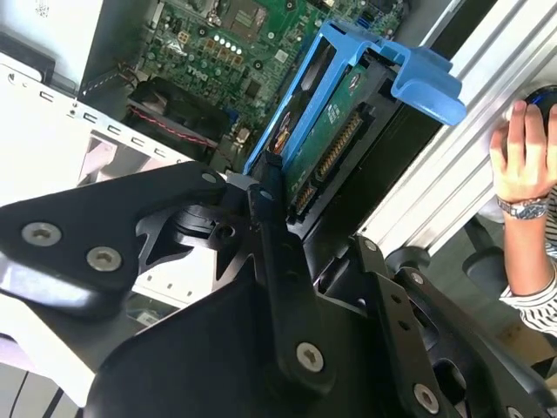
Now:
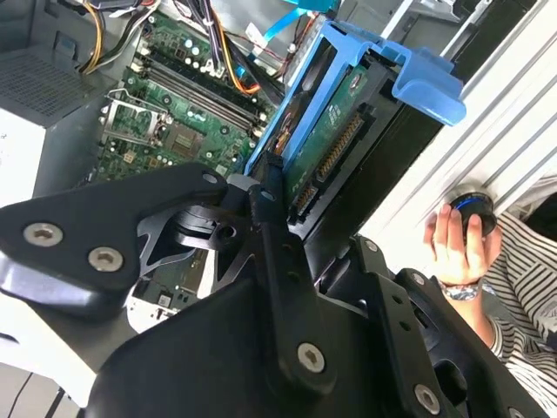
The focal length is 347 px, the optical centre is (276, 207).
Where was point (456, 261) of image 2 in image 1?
[534, 158]
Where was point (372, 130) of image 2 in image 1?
moved
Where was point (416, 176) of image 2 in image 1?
[487, 70]
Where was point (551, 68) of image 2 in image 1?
out of view
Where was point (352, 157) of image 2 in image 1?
moved
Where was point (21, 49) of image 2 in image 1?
out of view
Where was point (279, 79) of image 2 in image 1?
out of view
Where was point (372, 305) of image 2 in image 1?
on the gripper
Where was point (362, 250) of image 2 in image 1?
on the gripper
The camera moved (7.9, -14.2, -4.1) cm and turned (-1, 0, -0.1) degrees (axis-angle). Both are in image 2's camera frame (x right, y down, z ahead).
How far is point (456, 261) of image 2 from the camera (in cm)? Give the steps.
In image 1: (534, 158)
Lens distortion: small
With the camera's turn undone = (534, 158) rotated by (1, 0, 0.1) degrees = (535, 152)
Disparity in y = 152 − 261 = -109 px
Pixels from centre = 152 − 207 = -55 px
Depth = (focal length × move down − pixels from centre × move ahead) ÷ disparity = (347 × (-14.2) − (-55) × (-4.1)) ÷ (-109) = (-4927.4 − 225.5) ÷ (-109) = -5152.9 ÷ (-109) = 47.3 cm
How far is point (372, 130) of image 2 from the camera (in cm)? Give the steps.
In image 1: it moved, so can't triangulate
Estimated depth ≈ 10.8 cm
